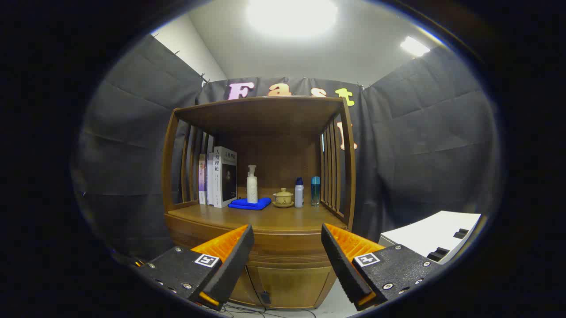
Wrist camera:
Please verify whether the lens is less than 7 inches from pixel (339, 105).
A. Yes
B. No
B. No

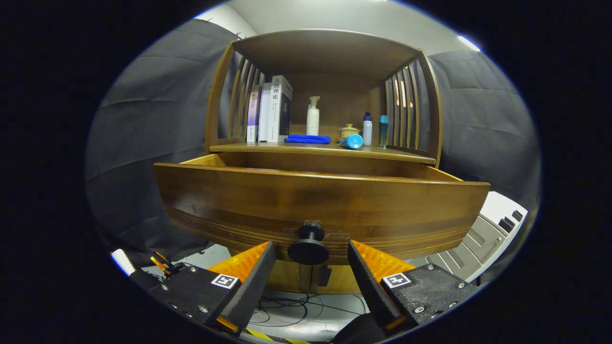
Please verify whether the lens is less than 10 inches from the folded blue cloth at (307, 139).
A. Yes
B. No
B. No

